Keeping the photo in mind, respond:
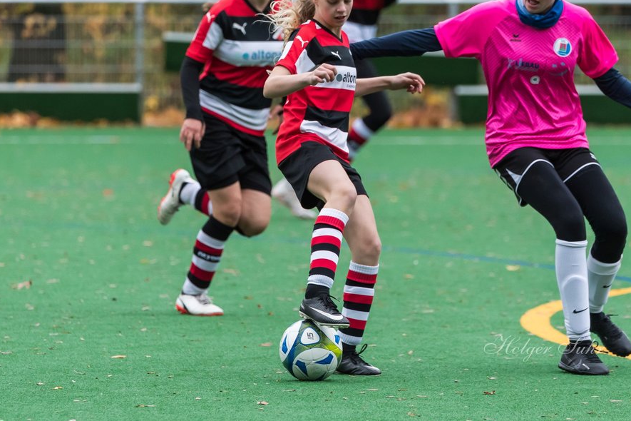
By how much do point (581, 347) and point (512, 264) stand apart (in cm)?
605

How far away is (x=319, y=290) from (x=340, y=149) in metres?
1.09

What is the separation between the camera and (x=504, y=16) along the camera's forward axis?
12.1 meters

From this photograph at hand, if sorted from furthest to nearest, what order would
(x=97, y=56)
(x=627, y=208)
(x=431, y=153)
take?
(x=97, y=56)
(x=431, y=153)
(x=627, y=208)

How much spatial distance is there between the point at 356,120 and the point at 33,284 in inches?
286

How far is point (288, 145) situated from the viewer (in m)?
12.0

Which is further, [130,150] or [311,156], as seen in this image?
[130,150]

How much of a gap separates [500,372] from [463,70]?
87.3ft

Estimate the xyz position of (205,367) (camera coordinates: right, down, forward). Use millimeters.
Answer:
(-462, 661, 11848)

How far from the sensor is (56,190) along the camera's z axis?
25.5 m

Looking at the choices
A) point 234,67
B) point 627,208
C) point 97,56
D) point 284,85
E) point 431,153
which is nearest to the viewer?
point 284,85

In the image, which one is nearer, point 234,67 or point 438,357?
point 438,357

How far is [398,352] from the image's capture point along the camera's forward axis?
12.6 meters

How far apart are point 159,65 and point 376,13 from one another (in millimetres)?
13945

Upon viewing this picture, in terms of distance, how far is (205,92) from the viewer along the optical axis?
1500 cm

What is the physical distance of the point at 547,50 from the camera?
11988 millimetres

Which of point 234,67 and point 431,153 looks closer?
point 234,67

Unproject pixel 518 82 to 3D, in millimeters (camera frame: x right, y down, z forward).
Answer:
(875, -551, 12114)

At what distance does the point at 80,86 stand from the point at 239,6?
2401 centimetres

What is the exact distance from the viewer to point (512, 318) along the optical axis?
14.3 metres

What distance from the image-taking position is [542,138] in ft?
39.5

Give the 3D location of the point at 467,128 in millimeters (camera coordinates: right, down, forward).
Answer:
(2081, -1128, 38557)

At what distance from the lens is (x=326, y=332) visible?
11402 mm
